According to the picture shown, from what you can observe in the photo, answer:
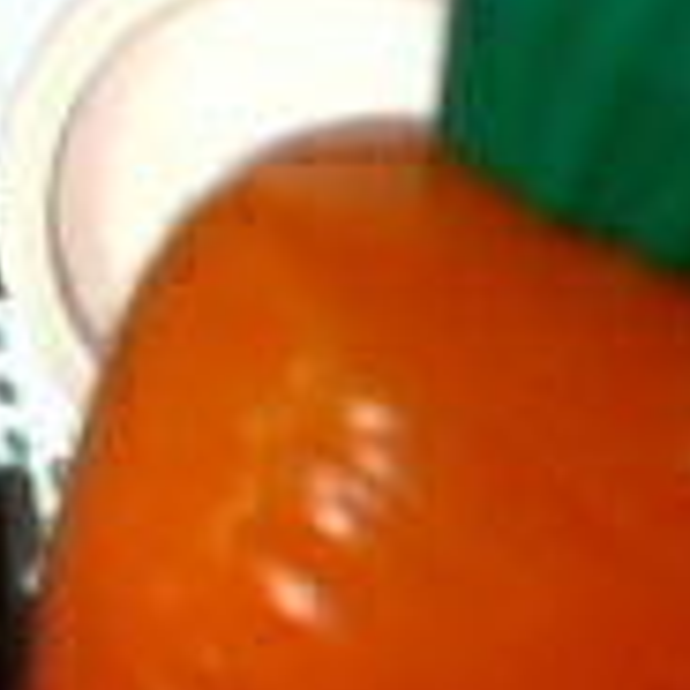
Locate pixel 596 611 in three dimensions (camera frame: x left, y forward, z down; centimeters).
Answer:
(-1.0, 4.3, 1.0)

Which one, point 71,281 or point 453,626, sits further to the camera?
point 71,281

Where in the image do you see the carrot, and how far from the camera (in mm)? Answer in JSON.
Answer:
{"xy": [401, 528], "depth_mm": 44}

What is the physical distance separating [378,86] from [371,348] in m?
0.198

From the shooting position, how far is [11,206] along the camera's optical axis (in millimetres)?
240

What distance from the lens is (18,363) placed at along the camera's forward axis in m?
0.282

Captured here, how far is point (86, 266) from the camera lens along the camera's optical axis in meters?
0.253

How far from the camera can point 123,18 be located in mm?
222

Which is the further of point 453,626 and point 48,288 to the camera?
point 48,288

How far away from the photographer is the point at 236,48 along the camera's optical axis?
0.766ft

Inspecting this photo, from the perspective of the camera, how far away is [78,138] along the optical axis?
0.240 meters

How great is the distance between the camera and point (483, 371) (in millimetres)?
44

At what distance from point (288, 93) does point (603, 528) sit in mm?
204

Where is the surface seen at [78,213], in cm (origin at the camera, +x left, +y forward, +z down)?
(5.7, 24.8, -2.8)

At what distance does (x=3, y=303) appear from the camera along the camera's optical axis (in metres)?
0.276

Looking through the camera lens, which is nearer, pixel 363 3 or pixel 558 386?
pixel 558 386
